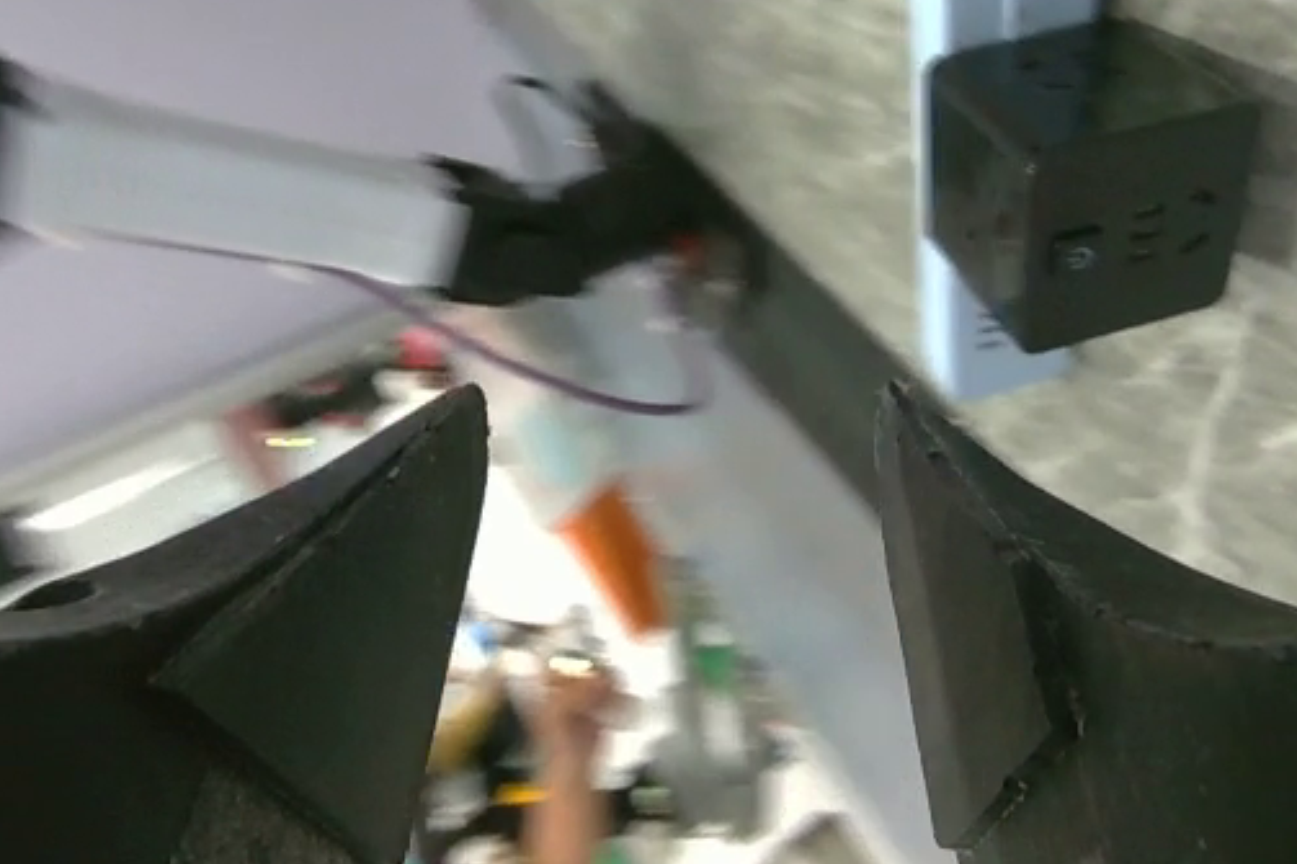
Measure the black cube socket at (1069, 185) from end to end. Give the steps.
True span ≈ 8.1 cm
Edges: (930, 217), (1254, 144)
Span in pixels = sqrt((1254 - 930)^2 + (217 - 144)^2) = 332 px
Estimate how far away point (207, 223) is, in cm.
46.4
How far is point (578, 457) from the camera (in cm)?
105.4
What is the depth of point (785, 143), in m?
0.47
